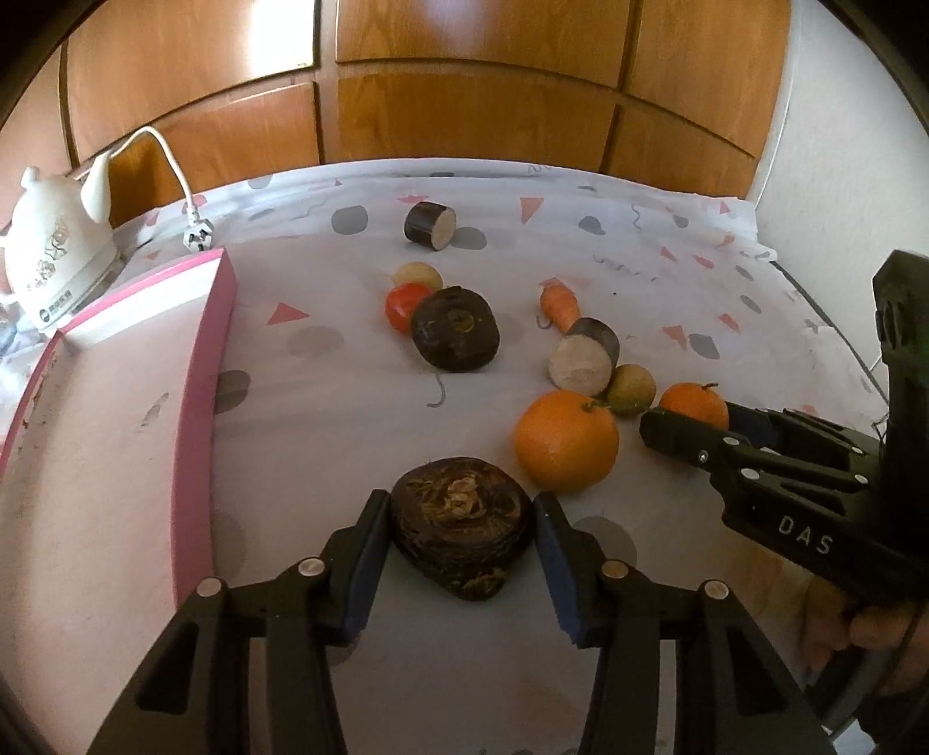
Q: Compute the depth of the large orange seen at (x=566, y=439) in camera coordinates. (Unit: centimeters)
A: 12.1
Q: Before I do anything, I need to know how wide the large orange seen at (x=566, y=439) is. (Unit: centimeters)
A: 3.9
